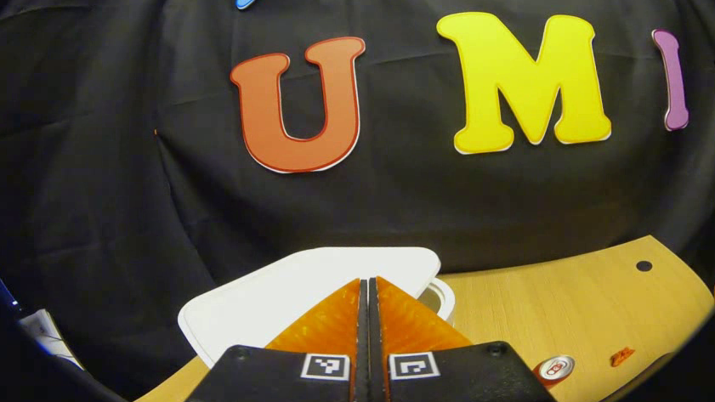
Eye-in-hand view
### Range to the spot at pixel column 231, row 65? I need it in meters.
0.49

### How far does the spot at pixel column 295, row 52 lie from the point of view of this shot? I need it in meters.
0.46

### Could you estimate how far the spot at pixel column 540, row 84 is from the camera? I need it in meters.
0.37

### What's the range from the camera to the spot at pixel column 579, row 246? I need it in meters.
0.49

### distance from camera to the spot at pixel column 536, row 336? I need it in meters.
0.36

